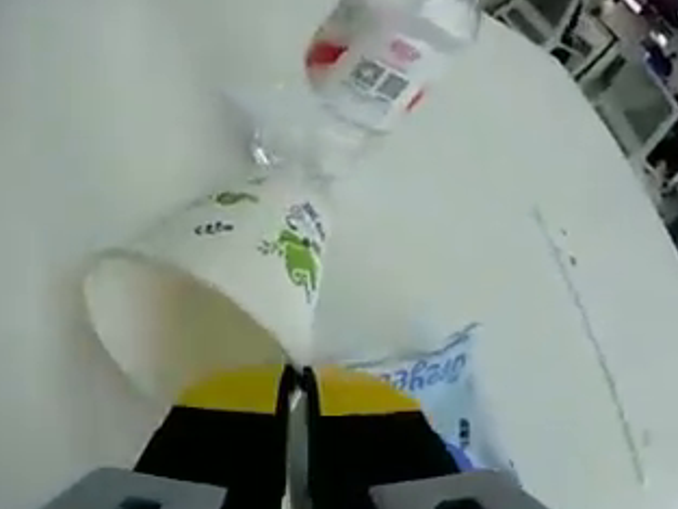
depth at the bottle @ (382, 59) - 174 millimeters
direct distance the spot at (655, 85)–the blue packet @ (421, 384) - 2588 millimeters
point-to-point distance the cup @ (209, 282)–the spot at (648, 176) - 2725 millimeters
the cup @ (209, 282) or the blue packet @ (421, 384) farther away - the blue packet
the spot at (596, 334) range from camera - 371 millimeters
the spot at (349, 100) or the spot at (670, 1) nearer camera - the spot at (349, 100)
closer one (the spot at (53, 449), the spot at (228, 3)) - the spot at (53, 449)
